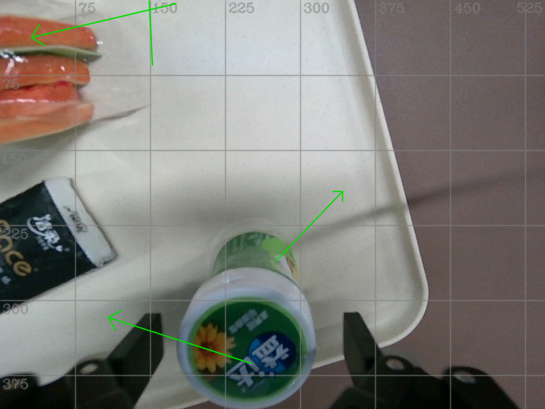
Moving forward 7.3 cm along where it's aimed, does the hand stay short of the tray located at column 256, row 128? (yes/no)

no

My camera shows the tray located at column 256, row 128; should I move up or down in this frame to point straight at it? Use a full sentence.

In the gripper's camera frame, the direction toward the tray located at column 256, row 128 is up.

